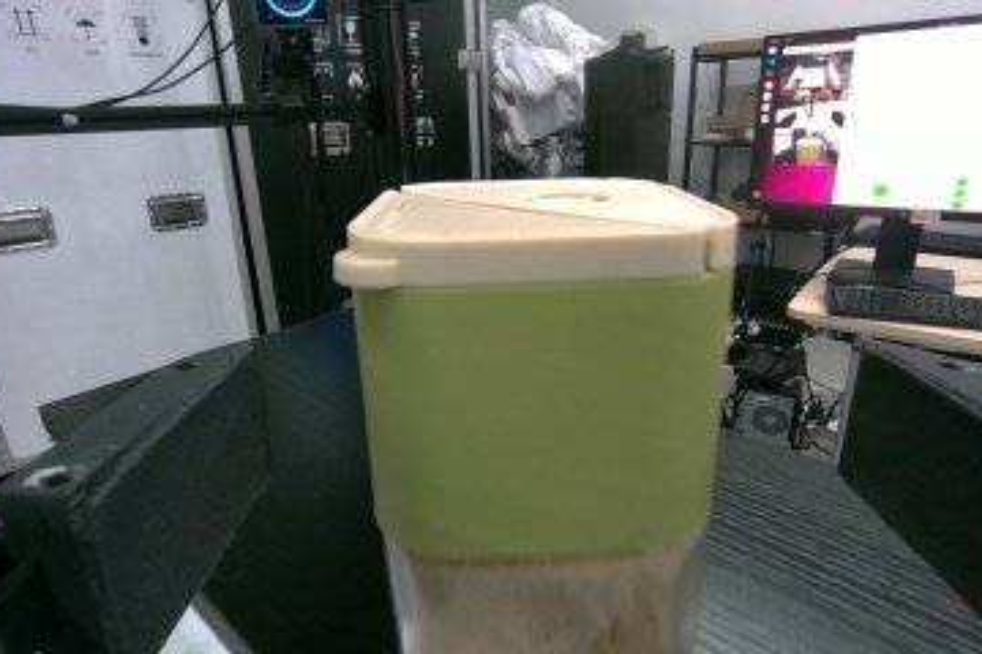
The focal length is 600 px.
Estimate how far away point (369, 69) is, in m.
1.272
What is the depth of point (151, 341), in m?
1.754
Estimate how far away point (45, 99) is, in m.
1.503
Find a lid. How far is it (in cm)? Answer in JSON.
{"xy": [552, 230], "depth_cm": 7.9}
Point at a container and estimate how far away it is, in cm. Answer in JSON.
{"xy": [541, 287], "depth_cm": 7.9}
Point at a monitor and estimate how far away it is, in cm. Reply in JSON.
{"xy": [917, 123], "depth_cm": 110.8}
